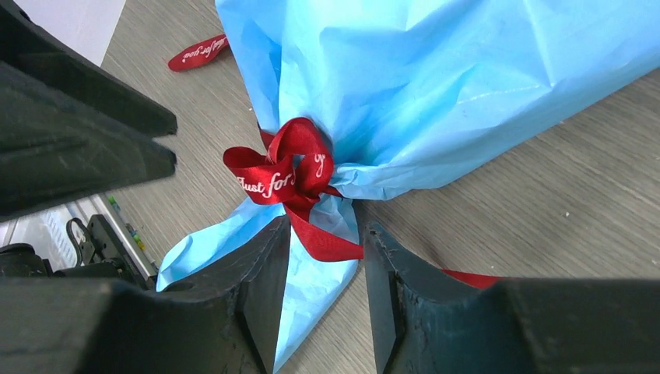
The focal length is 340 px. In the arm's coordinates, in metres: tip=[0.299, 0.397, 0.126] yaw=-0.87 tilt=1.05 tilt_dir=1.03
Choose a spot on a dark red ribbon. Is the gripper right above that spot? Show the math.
Dark red ribbon: at (275, 182)
Where the gripper would land: (401, 221)
Offset right in the image: about -0.046 m
Offset up in the image: about 0.023 m
Image right, in the arm's axes = (cos(yaw), sin(yaw)) = (cos(-0.87), sin(-0.87)) = (0.645, -0.764)
Image up, in the arm's axes = (-sin(yaw), cos(yaw)) = (0.764, 0.645)
Move = offset right * image right + offset up * image up = -0.046 * (0.645, -0.764) + 0.023 * (0.764, 0.645) = (-0.012, 0.050) m
New position = tip + move = (0.299, 0.397) + (-0.012, 0.050) = (0.287, 0.447) m
Length of the move = sqrt((-0.012)^2 + 0.050^2) = 0.051 m
Lined up (within 0.02 m)? 0.051 >= 0.02, so no
